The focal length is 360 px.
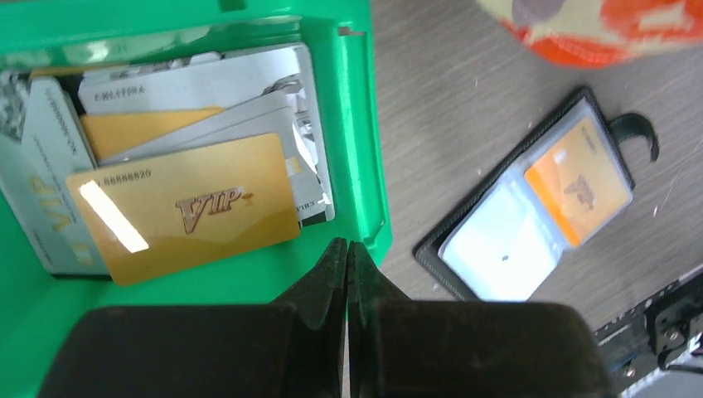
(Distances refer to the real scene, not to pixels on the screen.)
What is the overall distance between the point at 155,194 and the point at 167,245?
2.5 centimetres

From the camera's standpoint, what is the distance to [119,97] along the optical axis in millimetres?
149

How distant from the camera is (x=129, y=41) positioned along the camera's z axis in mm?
142

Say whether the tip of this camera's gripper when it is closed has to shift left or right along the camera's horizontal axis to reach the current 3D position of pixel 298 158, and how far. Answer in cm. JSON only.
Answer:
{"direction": "left", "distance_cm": 2.3}

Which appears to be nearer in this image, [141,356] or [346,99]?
[141,356]

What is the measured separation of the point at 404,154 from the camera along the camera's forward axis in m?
0.21

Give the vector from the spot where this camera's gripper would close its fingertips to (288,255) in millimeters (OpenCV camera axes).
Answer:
(-28, 8, 23)

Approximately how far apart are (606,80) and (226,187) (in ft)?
0.81

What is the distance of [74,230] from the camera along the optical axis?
0.17 metres

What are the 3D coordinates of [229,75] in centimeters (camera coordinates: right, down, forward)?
(-5.2, -5.3, 15.2)

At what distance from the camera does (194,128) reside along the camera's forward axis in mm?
156

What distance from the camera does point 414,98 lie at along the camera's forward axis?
20.0 cm

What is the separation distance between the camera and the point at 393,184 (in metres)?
0.22

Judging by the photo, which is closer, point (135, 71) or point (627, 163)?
point (135, 71)

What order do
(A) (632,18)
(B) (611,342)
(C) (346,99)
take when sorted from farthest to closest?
(B) (611,342) > (C) (346,99) > (A) (632,18)

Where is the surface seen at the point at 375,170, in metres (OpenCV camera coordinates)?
(0.011, -0.014, 0.159)

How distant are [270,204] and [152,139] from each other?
5.8 centimetres

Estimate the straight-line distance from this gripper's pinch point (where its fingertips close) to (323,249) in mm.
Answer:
27

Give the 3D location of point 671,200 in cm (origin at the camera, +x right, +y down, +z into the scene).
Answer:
(26.9, -0.1, 29.8)

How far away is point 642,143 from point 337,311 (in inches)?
11.70

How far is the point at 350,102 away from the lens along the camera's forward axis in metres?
0.15

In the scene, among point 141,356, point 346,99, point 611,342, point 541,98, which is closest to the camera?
point 141,356

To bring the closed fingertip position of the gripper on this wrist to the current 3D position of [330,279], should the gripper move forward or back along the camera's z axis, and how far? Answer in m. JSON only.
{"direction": "back", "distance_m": 0.054}

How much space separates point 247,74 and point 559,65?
189 mm

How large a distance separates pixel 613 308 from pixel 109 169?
0.40 meters

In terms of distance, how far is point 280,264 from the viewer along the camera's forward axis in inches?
6.66

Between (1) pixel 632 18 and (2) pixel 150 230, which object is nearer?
(1) pixel 632 18
